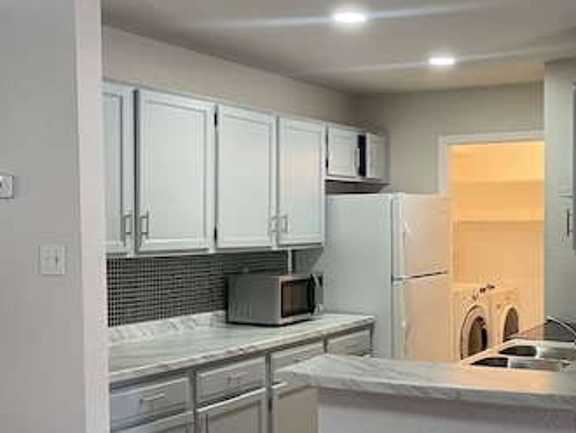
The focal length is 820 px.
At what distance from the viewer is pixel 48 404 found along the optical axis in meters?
2.99

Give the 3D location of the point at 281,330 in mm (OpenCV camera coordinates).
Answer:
(-28, 594, 4261)

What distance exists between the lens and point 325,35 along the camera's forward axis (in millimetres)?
3935

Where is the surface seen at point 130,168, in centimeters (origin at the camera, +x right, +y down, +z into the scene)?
(-67, -20, 364)

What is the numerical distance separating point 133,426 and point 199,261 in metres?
1.40

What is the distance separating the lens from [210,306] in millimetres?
4571

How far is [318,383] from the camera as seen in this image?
7.09 feet

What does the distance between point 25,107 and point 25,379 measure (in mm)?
970

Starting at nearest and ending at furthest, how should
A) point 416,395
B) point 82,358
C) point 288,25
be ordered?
1. point 416,395
2. point 82,358
3. point 288,25

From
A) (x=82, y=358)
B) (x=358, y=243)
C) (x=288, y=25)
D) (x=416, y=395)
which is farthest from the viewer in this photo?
(x=358, y=243)

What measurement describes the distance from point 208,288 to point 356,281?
0.90 m

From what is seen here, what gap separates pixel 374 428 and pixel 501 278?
500 centimetres

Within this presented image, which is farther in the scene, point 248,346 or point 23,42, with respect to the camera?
point 248,346

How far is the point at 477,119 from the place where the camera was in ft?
17.4

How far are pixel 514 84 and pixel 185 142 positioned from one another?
2.35 m

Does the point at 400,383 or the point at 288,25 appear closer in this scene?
the point at 400,383

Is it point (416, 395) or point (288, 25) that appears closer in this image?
point (416, 395)

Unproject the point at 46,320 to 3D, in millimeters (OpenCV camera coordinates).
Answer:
(-840, 367, 2987)

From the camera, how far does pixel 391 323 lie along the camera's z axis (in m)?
4.73

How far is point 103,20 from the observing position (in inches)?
150

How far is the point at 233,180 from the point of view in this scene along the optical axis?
420 centimetres

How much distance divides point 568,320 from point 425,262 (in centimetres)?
99

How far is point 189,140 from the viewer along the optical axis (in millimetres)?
3932
